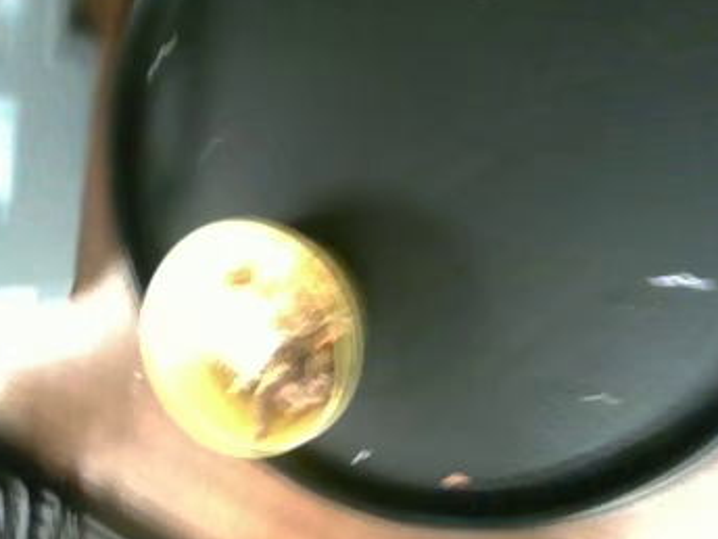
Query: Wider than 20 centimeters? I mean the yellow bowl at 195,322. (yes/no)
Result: no
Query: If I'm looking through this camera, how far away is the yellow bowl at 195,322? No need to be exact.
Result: 40 centimeters
